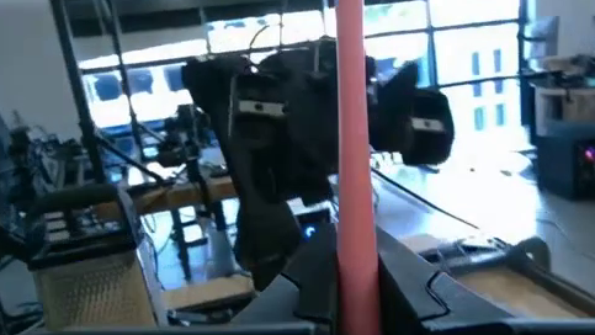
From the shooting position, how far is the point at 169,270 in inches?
107.58

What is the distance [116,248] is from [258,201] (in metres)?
0.177

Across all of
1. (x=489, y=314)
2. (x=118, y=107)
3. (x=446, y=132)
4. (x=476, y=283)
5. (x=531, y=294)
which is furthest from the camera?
(x=118, y=107)

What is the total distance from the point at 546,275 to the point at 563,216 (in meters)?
2.740

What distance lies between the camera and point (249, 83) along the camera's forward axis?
0.307m

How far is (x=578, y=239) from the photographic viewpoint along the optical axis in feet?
7.912

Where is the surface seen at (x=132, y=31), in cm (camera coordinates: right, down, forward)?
(-170.5, -140.9, 424.6)

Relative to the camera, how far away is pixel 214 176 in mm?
1605

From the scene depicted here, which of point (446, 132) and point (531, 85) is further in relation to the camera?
point (531, 85)

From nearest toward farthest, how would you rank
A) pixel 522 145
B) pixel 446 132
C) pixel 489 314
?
1. pixel 489 314
2. pixel 446 132
3. pixel 522 145

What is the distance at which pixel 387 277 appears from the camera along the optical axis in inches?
2.96

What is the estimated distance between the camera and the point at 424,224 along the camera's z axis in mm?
2976

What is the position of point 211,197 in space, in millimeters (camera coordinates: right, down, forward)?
(-320, 113, 1512)

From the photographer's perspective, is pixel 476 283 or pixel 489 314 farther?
pixel 476 283

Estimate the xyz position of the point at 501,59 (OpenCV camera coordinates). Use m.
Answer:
(2.317, -1.221, 4.433)

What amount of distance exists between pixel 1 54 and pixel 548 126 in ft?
16.029

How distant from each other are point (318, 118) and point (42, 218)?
1.115 feet

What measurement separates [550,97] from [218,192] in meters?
3.364

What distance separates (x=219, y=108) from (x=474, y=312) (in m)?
0.552

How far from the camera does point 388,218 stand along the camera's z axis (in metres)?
3.218

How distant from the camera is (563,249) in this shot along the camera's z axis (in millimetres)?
2325

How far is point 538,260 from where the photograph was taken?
590 millimetres

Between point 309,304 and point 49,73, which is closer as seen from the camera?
point 309,304
